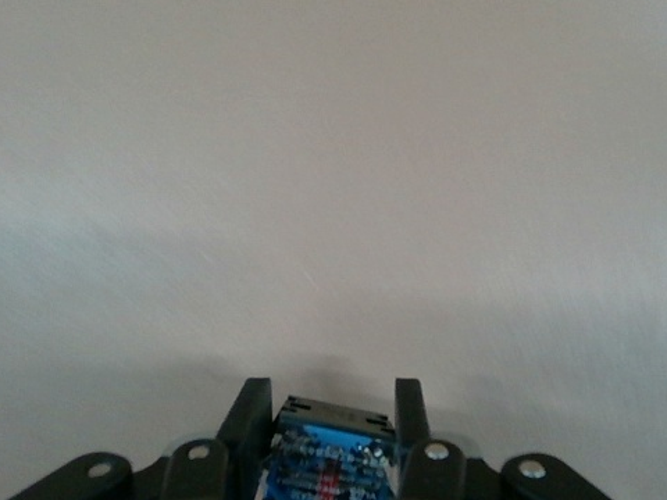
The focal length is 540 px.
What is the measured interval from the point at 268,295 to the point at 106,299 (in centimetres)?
6.0

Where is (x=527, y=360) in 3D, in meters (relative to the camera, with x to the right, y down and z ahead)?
(0.073, 0.041, 0.200)

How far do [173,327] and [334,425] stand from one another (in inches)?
3.27

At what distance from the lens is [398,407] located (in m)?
0.144

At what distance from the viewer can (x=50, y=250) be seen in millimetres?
206

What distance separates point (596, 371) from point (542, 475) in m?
0.109

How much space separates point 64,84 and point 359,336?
0.492ft

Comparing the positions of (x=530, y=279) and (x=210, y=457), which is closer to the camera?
(x=210, y=457)

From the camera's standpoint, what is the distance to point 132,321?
203 mm

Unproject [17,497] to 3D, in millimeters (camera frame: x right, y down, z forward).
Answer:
(-60, 47, 108)

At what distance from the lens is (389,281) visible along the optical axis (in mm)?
203

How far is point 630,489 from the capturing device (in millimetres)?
194

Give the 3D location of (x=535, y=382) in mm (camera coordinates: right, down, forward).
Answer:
(76, 50, 199)

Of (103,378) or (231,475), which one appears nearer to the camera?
(231,475)

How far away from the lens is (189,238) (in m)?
0.205

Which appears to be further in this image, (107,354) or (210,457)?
(107,354)

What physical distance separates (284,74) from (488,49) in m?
0.083

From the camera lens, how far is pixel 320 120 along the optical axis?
20.9 cm

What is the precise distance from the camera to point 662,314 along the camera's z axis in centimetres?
20.0

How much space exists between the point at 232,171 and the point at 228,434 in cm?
10.6

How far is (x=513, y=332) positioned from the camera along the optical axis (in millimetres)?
201
